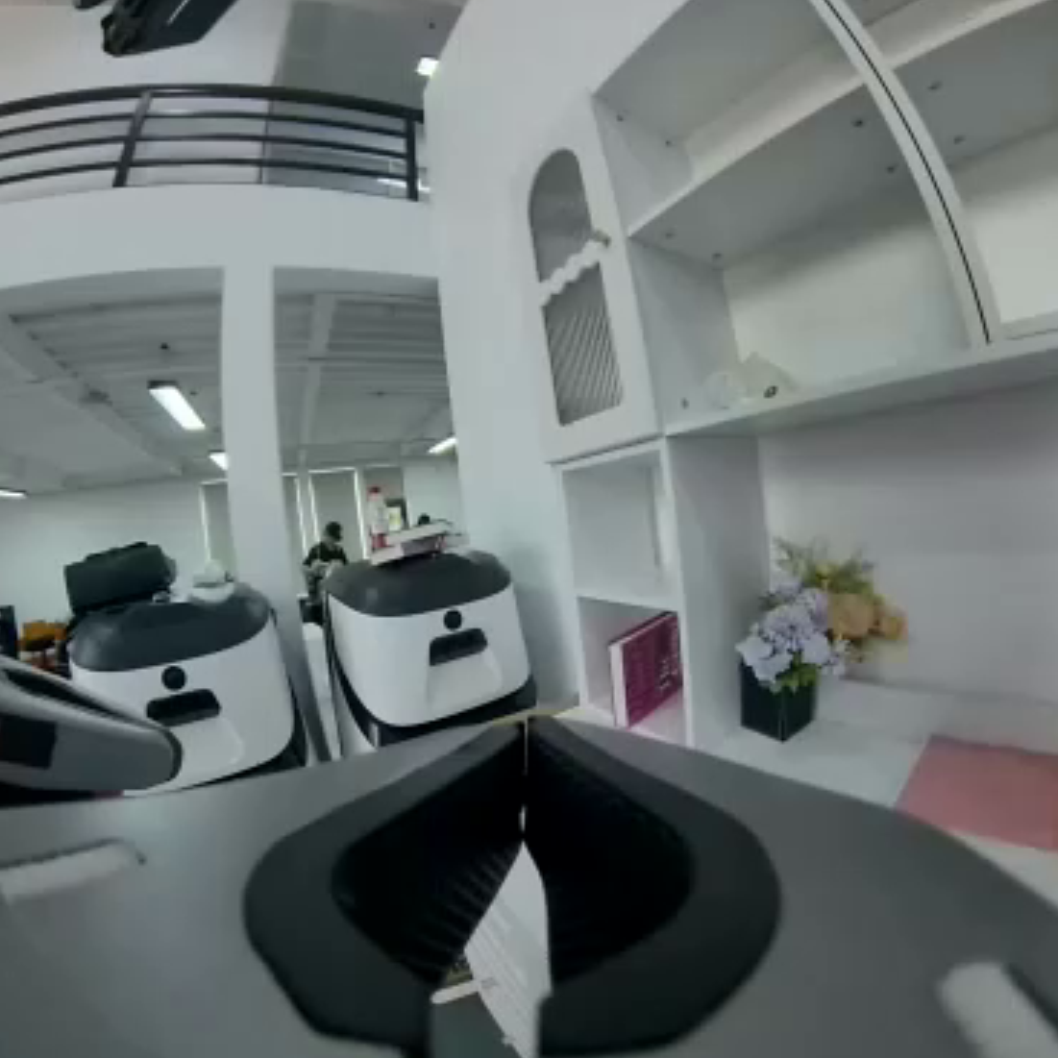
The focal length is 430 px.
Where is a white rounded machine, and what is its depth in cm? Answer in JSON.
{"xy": [428, 644], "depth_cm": 107.3}
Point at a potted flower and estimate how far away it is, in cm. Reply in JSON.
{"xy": [823, 618], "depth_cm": 52.8}
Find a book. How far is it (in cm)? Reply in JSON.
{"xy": [644, 661], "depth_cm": 76.4}
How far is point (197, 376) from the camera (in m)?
2.63
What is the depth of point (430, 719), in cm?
104.3
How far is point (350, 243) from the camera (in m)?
1.67
